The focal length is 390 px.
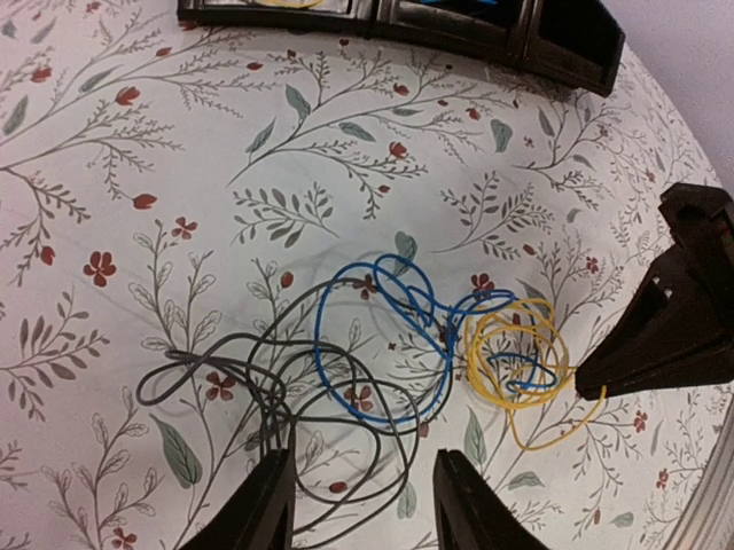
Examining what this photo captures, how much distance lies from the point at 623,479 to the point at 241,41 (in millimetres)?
392

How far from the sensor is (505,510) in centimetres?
6.4

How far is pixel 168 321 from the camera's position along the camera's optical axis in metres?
0.16

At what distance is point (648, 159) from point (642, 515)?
34.5cm

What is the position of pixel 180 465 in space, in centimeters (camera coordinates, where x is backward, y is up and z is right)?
(-14.0, -8.3, -7.8)

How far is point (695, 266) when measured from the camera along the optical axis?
0.12 meters

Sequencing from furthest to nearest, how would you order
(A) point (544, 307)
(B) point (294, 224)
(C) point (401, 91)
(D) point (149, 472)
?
1. (C) point (401, 91)
2. (A) point (544, 307)
3. (B) point (294, 224)
4. (D) point (149, 472)

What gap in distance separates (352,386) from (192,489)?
0.280ft

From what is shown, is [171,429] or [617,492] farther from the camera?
[617,492]

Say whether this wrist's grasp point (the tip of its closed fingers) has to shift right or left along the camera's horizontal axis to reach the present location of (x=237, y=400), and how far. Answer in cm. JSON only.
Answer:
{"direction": "left", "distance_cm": 5.4}

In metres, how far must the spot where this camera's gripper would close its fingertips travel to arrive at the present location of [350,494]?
0.08

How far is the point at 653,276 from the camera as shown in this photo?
157mm

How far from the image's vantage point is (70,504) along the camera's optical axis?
0.12m

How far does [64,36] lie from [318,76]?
0.19m

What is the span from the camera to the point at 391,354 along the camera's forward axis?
0.18 metres

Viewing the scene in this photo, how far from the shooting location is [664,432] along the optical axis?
0.23 metres

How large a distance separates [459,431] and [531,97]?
269 millimetres

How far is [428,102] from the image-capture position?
0.808ft

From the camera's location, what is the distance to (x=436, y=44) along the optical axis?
0.775 feet

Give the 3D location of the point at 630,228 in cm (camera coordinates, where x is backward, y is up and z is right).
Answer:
(-27.9, 3.5, 22.7)

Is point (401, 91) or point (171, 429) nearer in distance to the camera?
point (171, 429)

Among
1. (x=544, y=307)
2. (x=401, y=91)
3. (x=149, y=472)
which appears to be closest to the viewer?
(x=149, y=472)

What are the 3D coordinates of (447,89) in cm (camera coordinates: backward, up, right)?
(-25.7, 13.0, 6.1)

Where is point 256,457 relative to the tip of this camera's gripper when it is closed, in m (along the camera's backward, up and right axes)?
(-0.057, -0.029, -0.046)

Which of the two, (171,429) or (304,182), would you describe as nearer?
(171,429)

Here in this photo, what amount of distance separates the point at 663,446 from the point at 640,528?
6.7 cm

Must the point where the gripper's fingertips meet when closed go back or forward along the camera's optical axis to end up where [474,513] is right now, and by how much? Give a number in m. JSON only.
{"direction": "back", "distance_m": 0.030}
